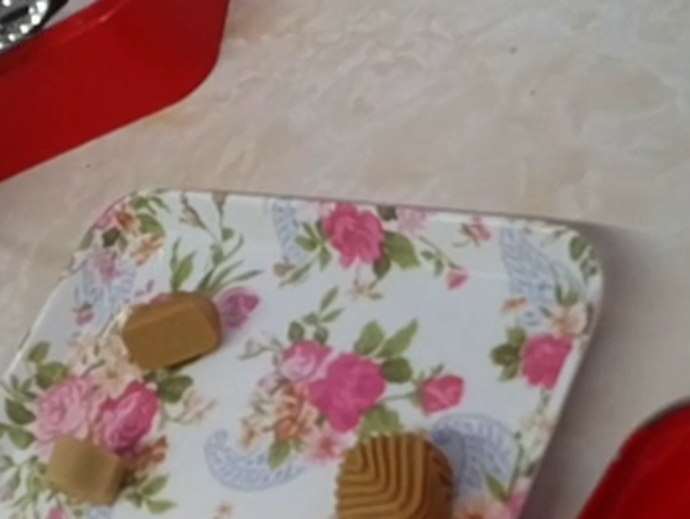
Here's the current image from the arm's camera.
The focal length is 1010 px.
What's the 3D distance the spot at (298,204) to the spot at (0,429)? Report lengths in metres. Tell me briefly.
Around 0.139 m, point to point.
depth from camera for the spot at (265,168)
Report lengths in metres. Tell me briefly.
The depth is 0.373 m.
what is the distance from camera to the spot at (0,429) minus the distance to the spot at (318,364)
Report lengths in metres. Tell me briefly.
The spot at (0,429) is farther by 0.052 m.
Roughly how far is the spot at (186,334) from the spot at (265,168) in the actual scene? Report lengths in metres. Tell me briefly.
Around 0.082 m, point to point.
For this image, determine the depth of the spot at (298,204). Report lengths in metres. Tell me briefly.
About 0.322 m.
